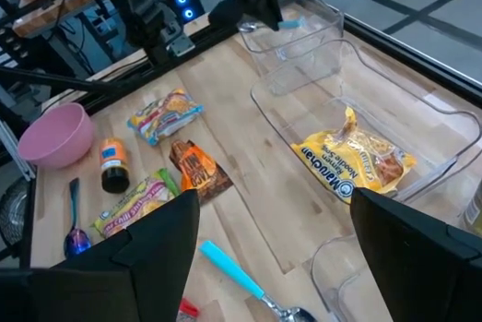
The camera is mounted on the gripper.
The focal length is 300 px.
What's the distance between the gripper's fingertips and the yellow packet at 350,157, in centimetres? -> Roughly 29.8 cm
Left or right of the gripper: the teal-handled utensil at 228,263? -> Left
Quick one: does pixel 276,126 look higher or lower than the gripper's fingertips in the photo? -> Higher
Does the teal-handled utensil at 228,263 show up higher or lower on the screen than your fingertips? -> Lower
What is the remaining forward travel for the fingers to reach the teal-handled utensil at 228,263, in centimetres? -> Roughly 21.9 cm
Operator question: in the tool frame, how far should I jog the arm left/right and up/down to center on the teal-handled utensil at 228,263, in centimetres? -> Left: 4.4 cm / down: 21.3 cm
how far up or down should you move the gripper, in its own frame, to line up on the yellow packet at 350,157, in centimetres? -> Down: 8.3 cm
